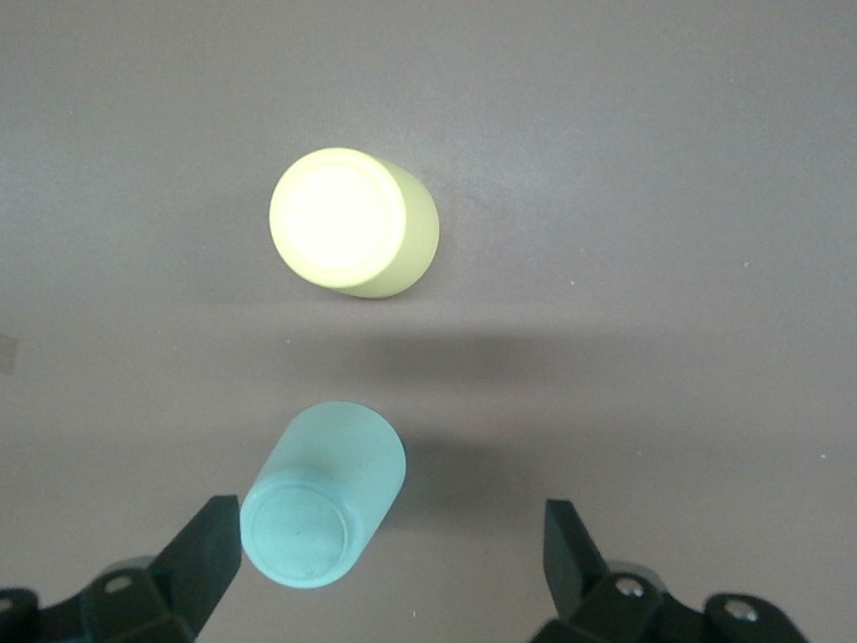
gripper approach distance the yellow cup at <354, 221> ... 5.7 centimeters.
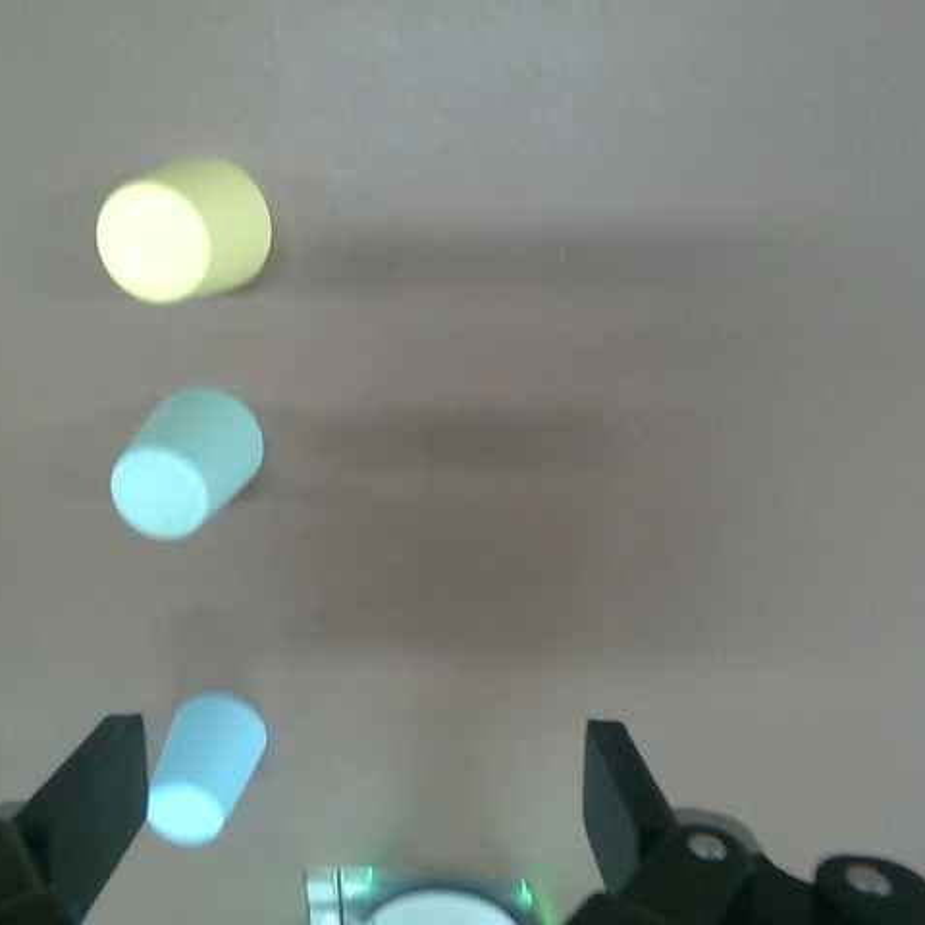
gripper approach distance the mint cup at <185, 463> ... 25.1 centimeters.
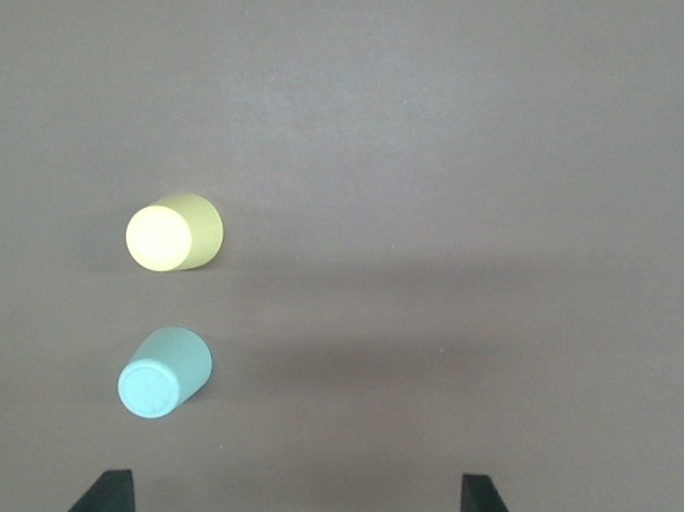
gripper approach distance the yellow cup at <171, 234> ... 32.0 centimeters.
